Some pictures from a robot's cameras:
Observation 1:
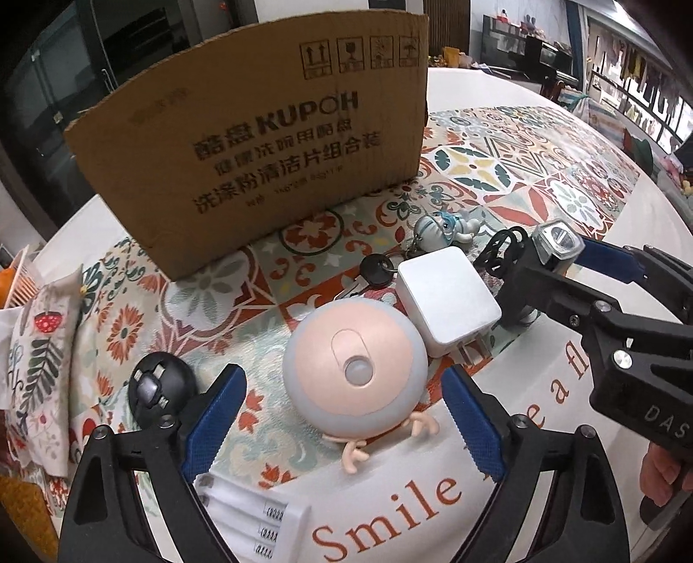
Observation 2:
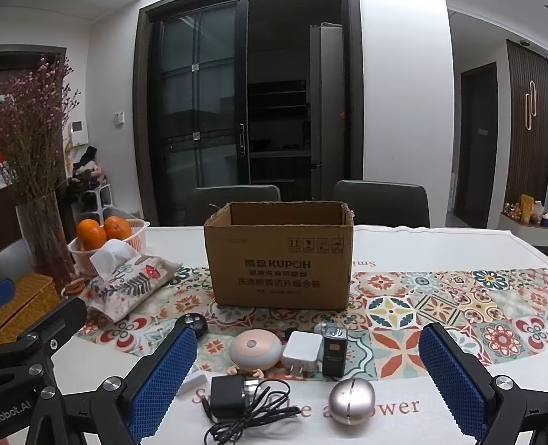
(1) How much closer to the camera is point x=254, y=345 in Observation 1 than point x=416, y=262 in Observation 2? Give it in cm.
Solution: 40.6 centimetres
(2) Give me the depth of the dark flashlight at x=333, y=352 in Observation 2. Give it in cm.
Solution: around 27.8 centimetres
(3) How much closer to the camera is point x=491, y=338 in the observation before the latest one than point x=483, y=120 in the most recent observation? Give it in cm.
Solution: 217.6 centimetres
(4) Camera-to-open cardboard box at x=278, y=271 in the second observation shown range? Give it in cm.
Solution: around 41.7 centimetres
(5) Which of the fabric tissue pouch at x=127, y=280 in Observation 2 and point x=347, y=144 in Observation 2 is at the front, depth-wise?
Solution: the fabric tissue pouch at x=127, y=280 in Observation 2
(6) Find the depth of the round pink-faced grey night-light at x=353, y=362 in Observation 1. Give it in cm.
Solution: around 10.9 centimetres
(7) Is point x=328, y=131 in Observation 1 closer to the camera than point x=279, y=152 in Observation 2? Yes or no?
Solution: yes
